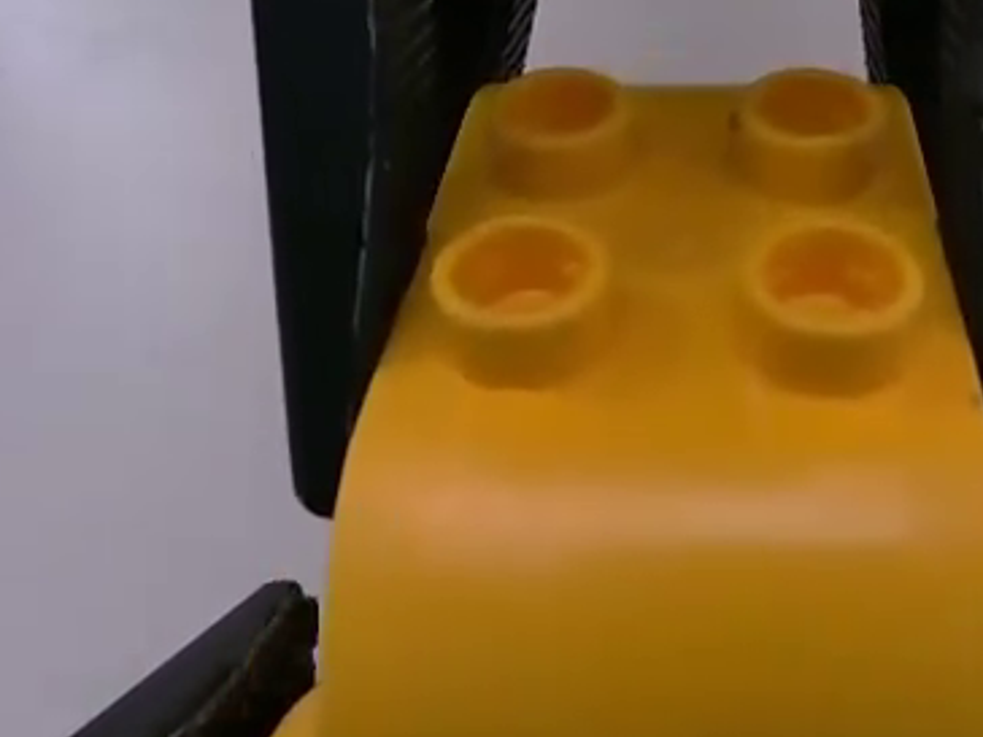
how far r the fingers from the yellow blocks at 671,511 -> 4.7 centimeters.
